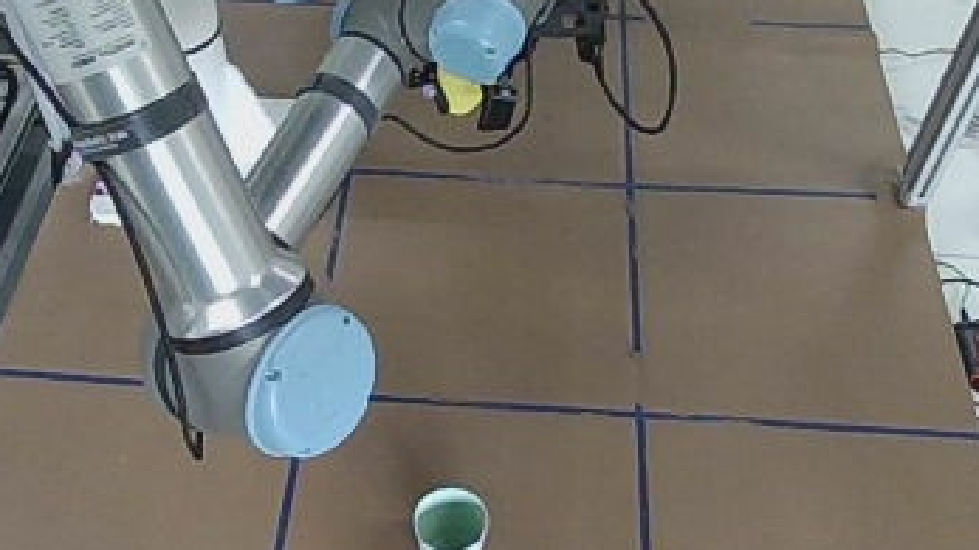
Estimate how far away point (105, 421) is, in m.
1.23
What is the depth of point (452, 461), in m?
1.20
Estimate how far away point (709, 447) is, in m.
1.22
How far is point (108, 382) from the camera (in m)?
1.26
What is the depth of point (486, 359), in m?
1.28
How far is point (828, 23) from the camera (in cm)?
169.1
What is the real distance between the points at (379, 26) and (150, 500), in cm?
56.2
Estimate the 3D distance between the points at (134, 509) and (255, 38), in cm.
87.1
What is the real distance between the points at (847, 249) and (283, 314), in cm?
94.4
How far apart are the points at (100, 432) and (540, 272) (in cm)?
58.9
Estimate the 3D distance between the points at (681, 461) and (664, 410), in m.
0.07
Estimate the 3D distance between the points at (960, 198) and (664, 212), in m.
0.52
